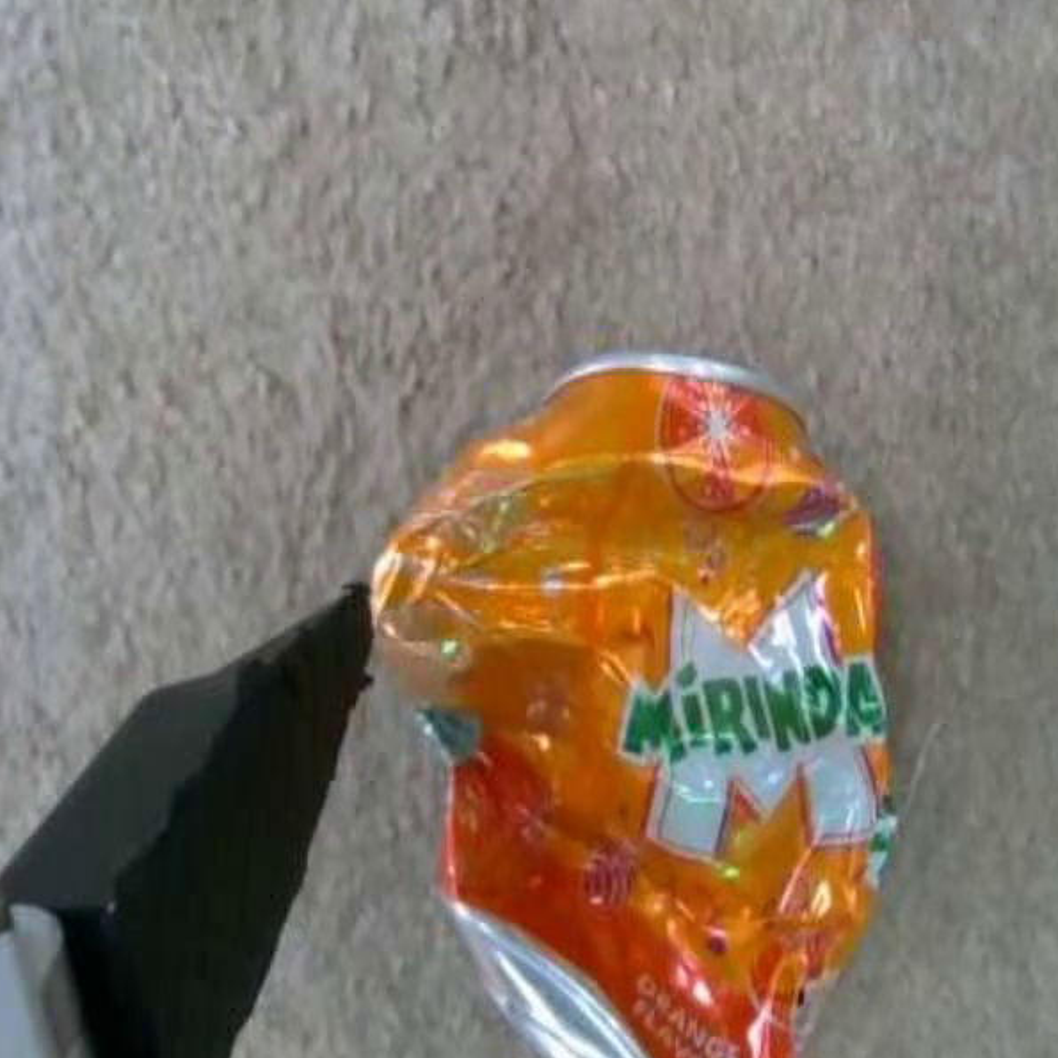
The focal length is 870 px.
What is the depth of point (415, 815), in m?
0.188
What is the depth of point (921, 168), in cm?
16.6
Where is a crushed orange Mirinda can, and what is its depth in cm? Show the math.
Location: (628, 603)
Edge pixels: (452, 771), (886, 737)
Size in the image = √((886 − 452)² + (771 − 737)²) = 435 px
True size ≈ 7.0 cm
Distance from the camera = focal length × true size / size in the image = 870 × 7.0 / 435 = 14.0 cm
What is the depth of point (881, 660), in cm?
16.7
